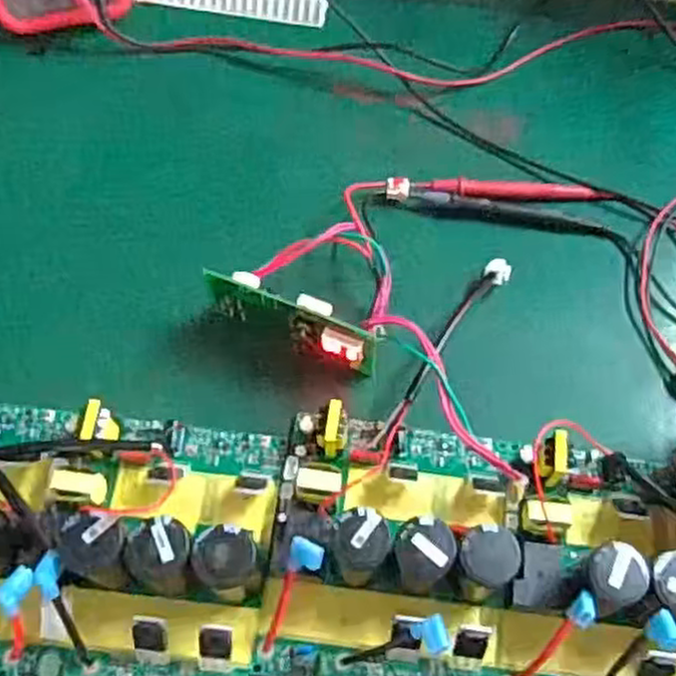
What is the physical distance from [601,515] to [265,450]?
0.190 metres

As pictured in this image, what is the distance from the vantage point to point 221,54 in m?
0.559

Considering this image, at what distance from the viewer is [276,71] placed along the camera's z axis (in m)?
0.562

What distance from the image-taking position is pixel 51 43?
556 millimetres

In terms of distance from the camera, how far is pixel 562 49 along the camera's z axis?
1.830ft

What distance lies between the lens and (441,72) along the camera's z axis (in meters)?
0.570

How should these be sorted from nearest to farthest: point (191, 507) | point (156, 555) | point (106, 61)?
point (156, 555), point (191, 507), point (106, 61)

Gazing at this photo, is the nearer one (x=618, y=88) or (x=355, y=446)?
(x=355, y=446)

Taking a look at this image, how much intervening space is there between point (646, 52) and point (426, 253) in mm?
237

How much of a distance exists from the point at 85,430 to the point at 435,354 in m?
0.187

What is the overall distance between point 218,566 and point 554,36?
0.444 metres

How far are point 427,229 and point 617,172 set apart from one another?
166 mm

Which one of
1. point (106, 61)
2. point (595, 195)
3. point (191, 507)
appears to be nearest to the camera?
point (191, 507)

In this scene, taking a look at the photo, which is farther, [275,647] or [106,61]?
[106,61]

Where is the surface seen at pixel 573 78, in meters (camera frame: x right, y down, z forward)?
(0.177, -0.194, 0.562)

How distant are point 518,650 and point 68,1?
503 millimetres

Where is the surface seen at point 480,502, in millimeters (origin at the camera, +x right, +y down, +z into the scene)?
(78, 90, 411)

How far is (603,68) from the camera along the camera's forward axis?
0.560 m

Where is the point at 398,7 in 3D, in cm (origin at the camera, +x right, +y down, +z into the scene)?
(4.6, -24.9, 57.5)

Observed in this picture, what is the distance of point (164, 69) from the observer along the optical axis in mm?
554

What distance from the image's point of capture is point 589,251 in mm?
496

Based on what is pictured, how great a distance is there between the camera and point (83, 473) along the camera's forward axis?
40.7cm

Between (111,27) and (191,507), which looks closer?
(191,507)
